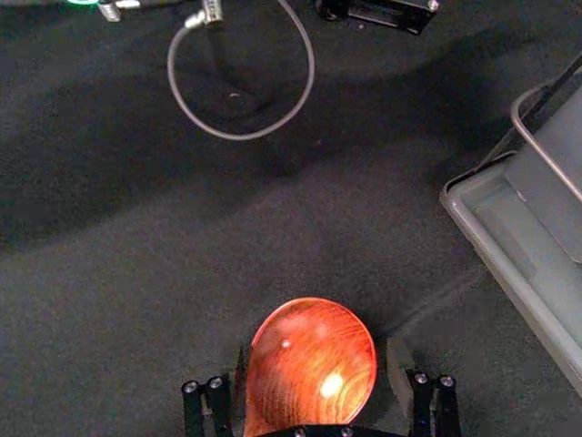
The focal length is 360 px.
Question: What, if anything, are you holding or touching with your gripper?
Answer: The bowl of a reddish-brown wooden spoon is between my fingers, but I can't tell whether they are touching it.

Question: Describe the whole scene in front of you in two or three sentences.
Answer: A reddish-brown wooden spoon with a shiny bowl lies between two dark gripper fingers at the bottom of the view, over a black cloth-like surface. A grey cable curves across the top, and part of a grey plastic container is visible on the right.

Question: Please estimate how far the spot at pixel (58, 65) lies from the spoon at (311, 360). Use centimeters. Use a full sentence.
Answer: The estimated distance from the spoon at (311, 360) to the spot at pixel (58, 65) is 28.6 centimetres.

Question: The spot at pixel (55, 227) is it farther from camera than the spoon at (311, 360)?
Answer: yes

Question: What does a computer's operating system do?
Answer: It manages the computer's hardware and lets other programs run on it.

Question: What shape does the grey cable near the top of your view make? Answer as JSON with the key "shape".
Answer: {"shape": "curved loop"}

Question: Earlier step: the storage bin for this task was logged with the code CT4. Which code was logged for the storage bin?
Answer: The code was CT4.

